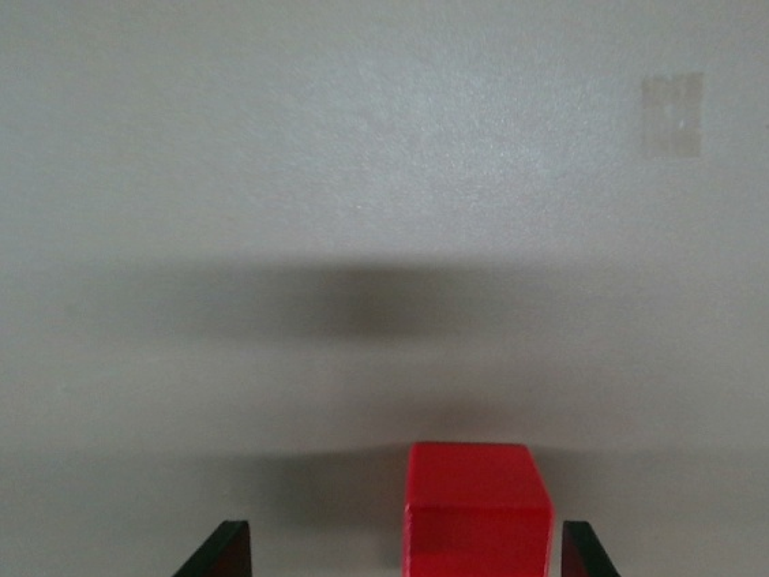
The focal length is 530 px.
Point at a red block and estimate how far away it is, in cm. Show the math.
Location: (480, 514)
Edges: (404, 535), (550, 538)
Size in the image = √((550 - 404)² + (538 - 535)²) = 146 px
Real size ≈ 4.7 cm
Depth = focal length × real size / size in the image = 530 × 4.7 / 146 = 17.1 cm
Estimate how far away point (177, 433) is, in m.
0.206
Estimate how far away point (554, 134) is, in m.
0.189
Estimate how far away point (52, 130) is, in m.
0.181
